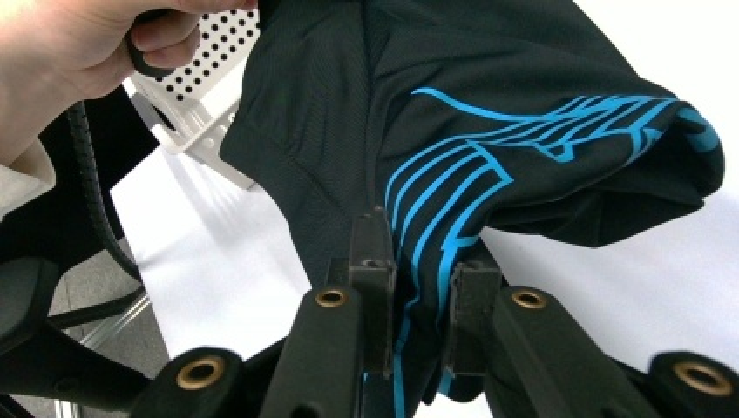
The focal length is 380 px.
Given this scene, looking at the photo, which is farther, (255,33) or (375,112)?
(255,33)

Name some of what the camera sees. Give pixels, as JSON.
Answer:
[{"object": "blue lines", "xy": [487, 148]}]

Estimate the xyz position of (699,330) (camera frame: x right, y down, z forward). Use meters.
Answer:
(0.170, 0.062, 0.193)

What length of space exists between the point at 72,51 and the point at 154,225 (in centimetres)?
26.5

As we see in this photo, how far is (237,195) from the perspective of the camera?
1.240ft

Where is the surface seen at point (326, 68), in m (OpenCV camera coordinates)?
(-0.016, -0.054, 0.145)

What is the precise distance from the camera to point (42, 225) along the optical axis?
108.7cm

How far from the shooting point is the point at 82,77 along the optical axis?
198mm

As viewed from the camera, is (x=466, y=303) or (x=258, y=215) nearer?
(x=466, y=303)

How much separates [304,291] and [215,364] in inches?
9.73

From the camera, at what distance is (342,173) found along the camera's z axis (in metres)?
0.118

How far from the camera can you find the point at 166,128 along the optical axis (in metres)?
0.343

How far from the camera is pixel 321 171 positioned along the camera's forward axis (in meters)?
0.124

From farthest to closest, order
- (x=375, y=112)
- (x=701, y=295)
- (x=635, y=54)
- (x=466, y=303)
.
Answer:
(x=635, y=54)
(x=701, y=295)
(x=375, y=112)
(x=466, y=303)

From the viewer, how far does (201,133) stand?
0.995ft

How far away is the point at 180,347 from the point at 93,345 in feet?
4.201

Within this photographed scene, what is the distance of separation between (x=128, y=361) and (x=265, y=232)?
3.904 feet

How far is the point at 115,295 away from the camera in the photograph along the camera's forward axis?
1352mm
